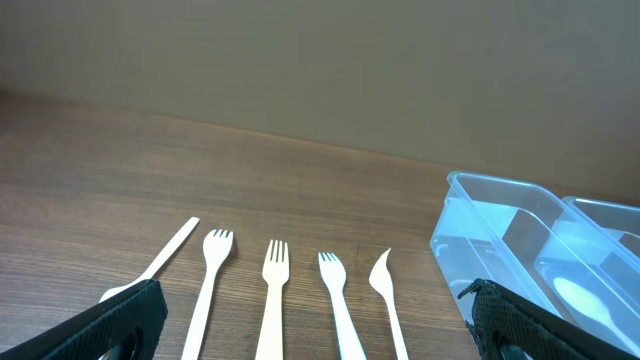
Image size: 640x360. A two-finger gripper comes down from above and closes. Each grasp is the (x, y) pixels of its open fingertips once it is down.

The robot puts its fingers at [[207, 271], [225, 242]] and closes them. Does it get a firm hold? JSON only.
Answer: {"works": false, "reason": "too_narrow"}

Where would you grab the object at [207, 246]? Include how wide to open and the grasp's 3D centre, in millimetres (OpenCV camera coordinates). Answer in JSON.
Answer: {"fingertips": [[191, 252], [240, 259]], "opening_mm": 48, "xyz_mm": [-105, 75, 324]}

